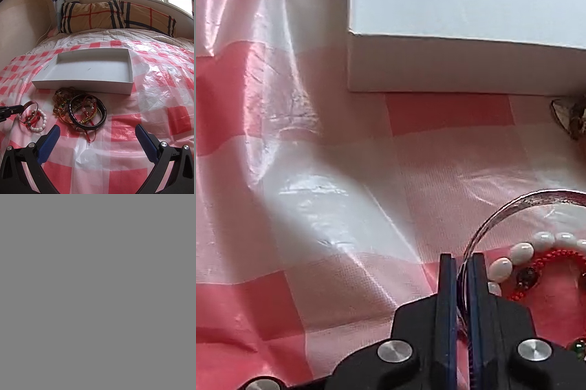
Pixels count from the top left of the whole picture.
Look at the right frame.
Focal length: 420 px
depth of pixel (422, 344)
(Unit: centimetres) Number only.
8.6
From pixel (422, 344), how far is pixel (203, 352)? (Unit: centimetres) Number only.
8.9
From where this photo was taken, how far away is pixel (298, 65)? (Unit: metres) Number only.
0.187
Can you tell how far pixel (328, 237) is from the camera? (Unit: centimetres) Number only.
14.7
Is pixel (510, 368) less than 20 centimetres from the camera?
yes
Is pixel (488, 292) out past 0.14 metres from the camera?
no
